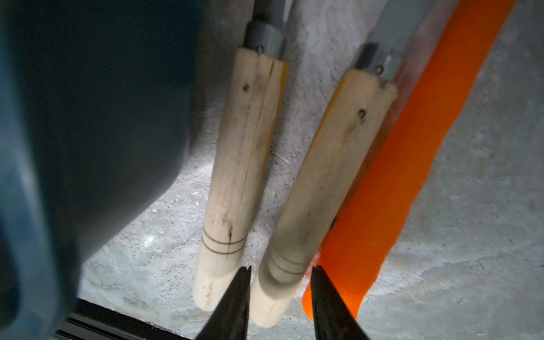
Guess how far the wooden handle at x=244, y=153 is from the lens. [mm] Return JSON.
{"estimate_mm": 75}
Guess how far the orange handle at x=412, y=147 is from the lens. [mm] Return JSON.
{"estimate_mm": 72}
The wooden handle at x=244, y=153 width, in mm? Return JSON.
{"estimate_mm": 21}
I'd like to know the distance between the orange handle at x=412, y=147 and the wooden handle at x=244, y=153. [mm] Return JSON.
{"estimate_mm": 64}
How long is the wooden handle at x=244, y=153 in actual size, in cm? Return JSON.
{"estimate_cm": 12.1}
